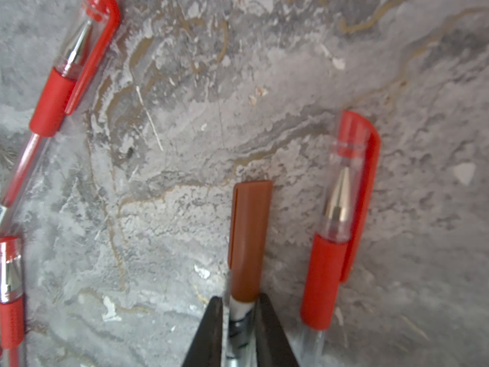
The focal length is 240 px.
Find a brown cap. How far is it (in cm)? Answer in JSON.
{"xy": [248, 216], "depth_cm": 8.7}
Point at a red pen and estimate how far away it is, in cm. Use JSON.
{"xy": [88, 35], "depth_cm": 9.6}
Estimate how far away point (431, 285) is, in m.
0.078
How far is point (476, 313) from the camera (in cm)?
7.5
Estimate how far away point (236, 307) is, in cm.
9.4
